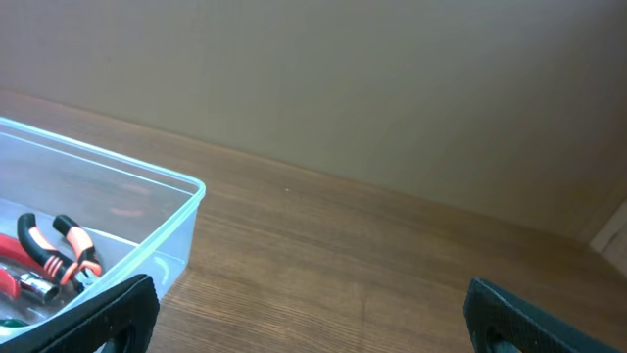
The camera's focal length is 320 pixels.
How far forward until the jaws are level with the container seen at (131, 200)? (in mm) Looking down the gripper's axis, the fingertips are behind the container seen at (131, 200) by 216 millimetres.
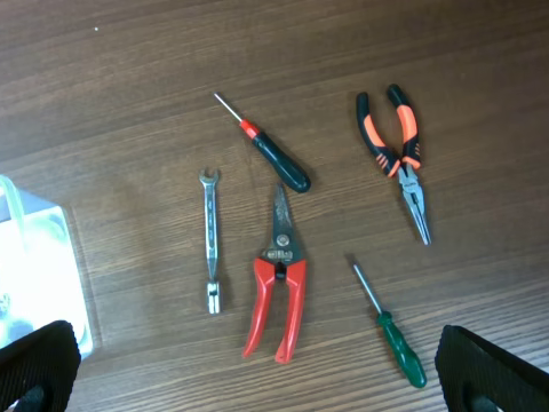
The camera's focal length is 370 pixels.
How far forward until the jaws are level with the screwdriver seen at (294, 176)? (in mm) Looking down the gripper's axis, the fingertips are behind the screwdriver seen at (294, 176) by 278 millimetres.
